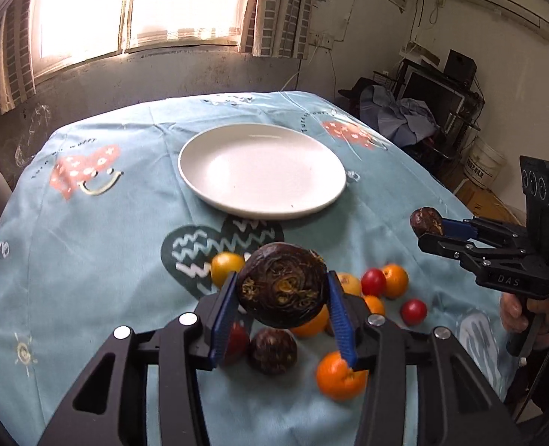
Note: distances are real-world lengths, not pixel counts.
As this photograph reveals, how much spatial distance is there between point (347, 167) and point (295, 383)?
1.152 feet

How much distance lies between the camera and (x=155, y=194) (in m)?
0.29

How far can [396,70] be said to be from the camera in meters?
1.22

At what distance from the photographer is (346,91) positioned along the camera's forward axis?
46.98 inches

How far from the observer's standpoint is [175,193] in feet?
0.97

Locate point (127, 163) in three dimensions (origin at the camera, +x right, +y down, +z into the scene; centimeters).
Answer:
(-24.0, -9.5, 31.1)

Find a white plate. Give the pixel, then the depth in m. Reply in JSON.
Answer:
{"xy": [263, 171], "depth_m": 0.356}

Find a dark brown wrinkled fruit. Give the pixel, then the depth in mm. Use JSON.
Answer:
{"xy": [281, 284], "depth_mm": 98}

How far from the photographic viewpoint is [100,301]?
17.2 cm

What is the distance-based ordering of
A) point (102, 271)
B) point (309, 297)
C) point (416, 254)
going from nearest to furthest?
1. point (309, 297)
2. point (102, 271)
3. point (416, 254)

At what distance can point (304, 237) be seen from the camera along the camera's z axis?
0.28 m

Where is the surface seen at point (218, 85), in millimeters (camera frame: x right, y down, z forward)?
(-285, -680, 973)

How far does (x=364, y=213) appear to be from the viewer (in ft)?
1.02

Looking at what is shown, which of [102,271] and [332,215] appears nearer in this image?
[102,271]

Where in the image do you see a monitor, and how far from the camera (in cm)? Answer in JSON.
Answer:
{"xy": [435, 92], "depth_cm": 102.7}

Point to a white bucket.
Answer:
[483,164]

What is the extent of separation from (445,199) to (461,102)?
1093 millimetres

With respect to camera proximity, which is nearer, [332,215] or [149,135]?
[332,215]

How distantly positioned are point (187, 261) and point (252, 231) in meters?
0.09

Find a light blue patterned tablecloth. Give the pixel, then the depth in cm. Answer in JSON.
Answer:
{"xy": [94, 260], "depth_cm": 19.9}

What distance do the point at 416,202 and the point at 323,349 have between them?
312 millimetres

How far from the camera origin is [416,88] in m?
1.14
